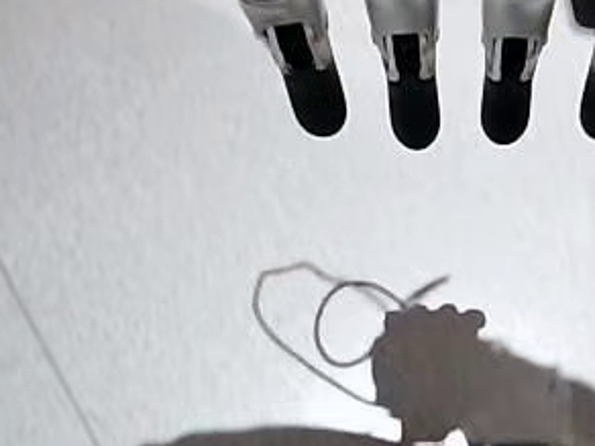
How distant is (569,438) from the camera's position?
480 mm

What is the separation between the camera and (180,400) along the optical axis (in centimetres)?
53.0

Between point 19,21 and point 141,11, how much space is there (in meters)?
0.108

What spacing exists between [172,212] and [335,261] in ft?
0.478

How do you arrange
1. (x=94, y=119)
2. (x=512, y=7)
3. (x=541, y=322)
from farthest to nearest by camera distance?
(x=94, y=119) → (x=541, y=322) → (x=512, y=7)

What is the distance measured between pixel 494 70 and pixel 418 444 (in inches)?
15.58

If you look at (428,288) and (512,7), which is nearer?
(512,7)

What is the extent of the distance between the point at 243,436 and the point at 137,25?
1.272ft

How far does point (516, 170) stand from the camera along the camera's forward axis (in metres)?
0.566

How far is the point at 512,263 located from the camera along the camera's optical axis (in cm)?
53.7

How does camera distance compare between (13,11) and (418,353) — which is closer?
(418,353)

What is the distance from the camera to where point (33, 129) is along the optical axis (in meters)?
0.628

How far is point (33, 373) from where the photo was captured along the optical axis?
55.2cm

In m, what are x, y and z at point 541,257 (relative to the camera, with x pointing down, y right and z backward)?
(0.029, 0.213, -0.536)

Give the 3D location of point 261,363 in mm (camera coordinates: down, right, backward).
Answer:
(117, -29, -533)

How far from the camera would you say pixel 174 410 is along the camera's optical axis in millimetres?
528

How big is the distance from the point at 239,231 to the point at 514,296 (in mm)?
245

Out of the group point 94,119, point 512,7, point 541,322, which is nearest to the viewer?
point 512,7

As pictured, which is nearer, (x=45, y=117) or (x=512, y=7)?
(x=512, y=7)

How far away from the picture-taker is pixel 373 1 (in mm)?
152

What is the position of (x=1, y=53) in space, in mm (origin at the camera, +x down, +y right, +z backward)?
(-145, -255, -658)

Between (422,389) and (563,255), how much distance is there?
0.571 ft

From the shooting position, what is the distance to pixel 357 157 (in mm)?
586
